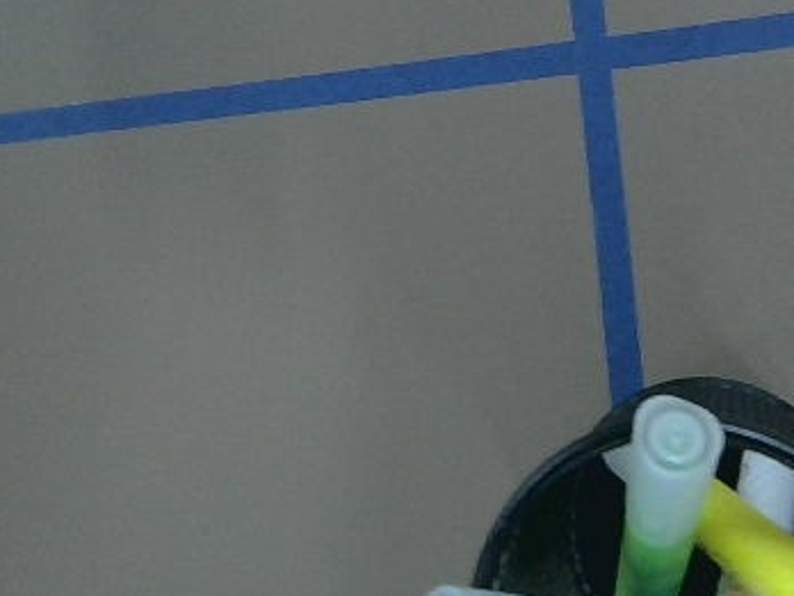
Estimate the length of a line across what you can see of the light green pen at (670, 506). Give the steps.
True span ≈ 1.4 cm
Opposite edges: (626, 498), (700, 512)
Span in pixels = √((700 − 626)² + (512 − 498)²) = 75 px
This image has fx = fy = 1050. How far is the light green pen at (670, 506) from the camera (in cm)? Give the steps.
Distance = focal length × true span / span in pixels = 1050 × 1.4 / 75 = 19.6 cm
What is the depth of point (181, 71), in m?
0.339
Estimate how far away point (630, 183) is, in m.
0.308
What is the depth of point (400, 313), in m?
0.319
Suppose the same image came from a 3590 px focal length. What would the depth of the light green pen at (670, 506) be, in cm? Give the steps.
Distance = focal length × true span / span in pixels = 3590 × 1.4 / 75 = 67.0 cm
